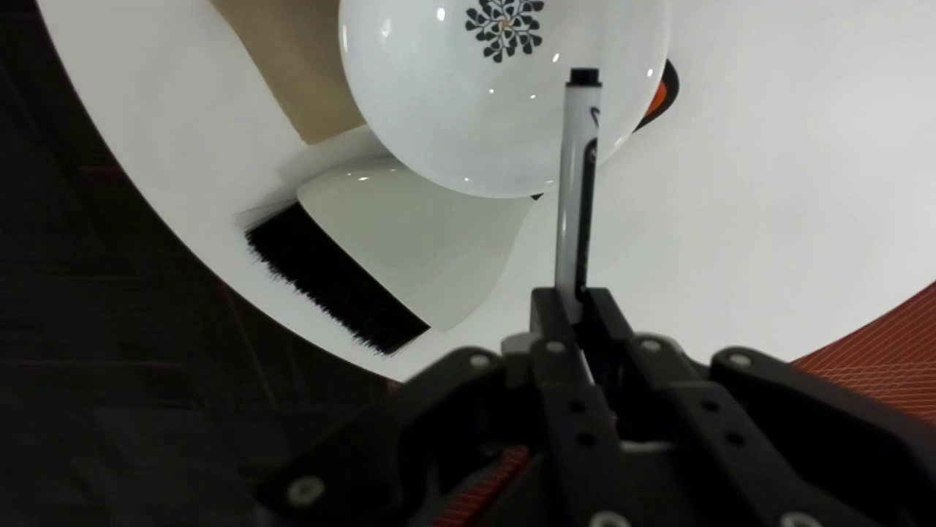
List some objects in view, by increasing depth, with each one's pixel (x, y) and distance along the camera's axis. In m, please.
1. brown cardboard piece: [294, 45], 0.293 m
2. white bowl: [467, 94], 0.293 m

